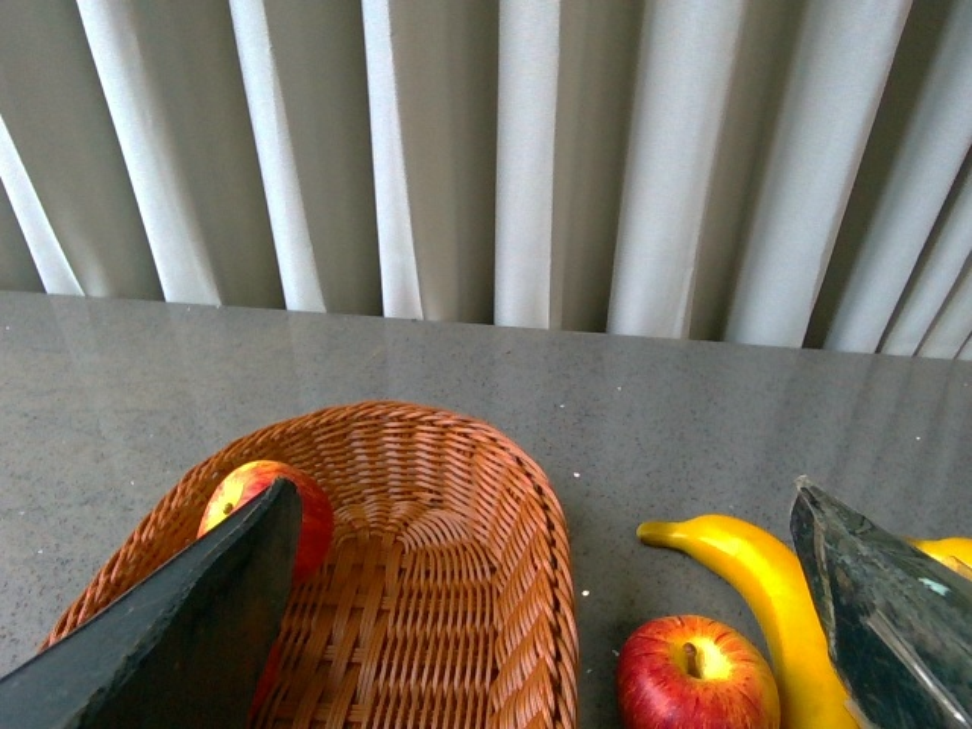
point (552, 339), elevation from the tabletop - 0.0cm
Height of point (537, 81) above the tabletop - 26.0cm
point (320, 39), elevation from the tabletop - 28.9cm
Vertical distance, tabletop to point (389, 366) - 0.0cm
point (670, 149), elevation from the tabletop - 20.3cm
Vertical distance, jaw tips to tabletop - 25.0cm
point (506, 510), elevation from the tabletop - 5.1cm
